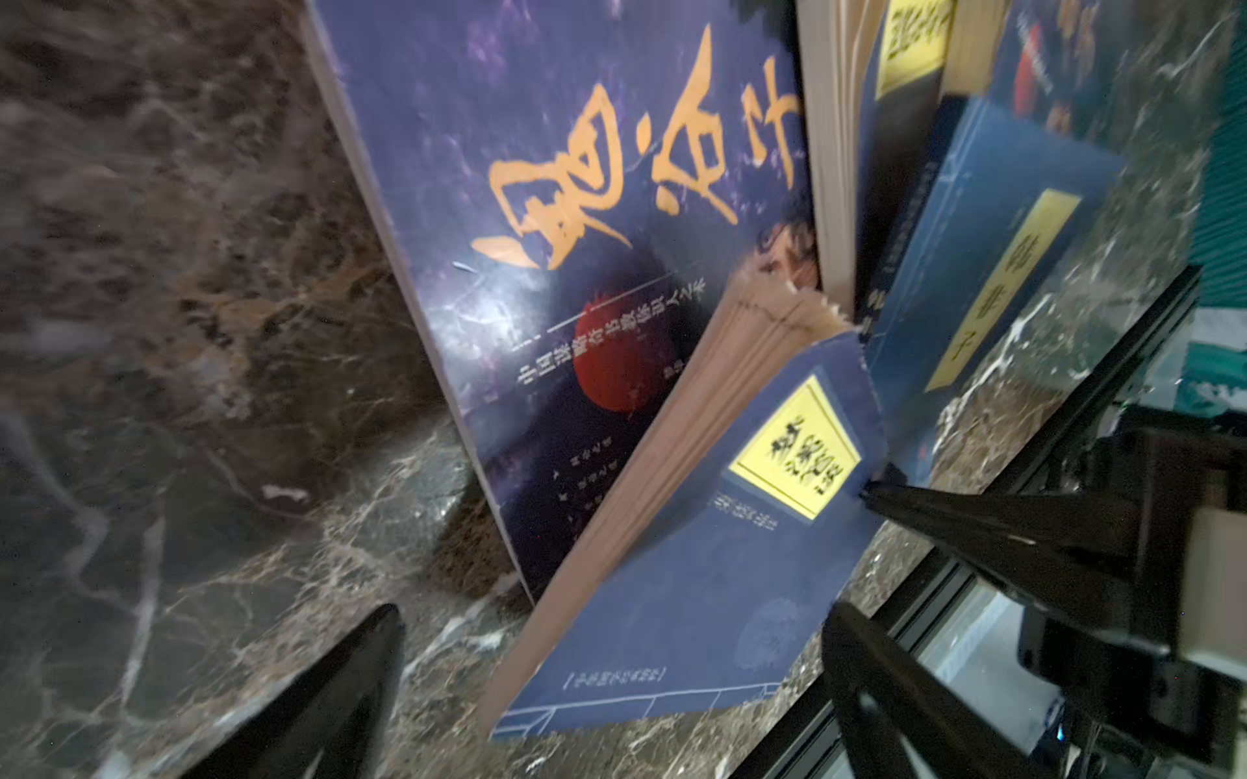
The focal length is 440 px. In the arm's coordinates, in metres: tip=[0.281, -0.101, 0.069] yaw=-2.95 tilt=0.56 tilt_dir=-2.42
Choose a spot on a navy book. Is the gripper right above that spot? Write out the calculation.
Navy book: at (578, 144)
Spot straight below the gripper: (570, 578)
Gap right in the image ≈ 0.008 m
Gap up in the image ≈ 0.098 m
Image right, in the arm's axes = (cos(yaw), sin(yaw)) = (cos(-2.95), sin(-2.95)) = (-0.982, -0.190)
Image up, in the arm's axes = (-sin(yaw), cos(yaw)) = (0.190, -0.982)
Move = gap right * image right + gap up * image up = 0.008 * (-0.982, -0.190) + 0.098 * (0.190, -0.982) = (0.011, -0.098) m
Goal = tip + move = (0.281, -0.101) + (0.011, -0.098) = (0.292, -0.199) m
Distance to move = sqrt(0.011^2 + (-0.098)^2) = 0.099 m
Lined up (within 0.02 m)? 0.099 >= 0.02, so no
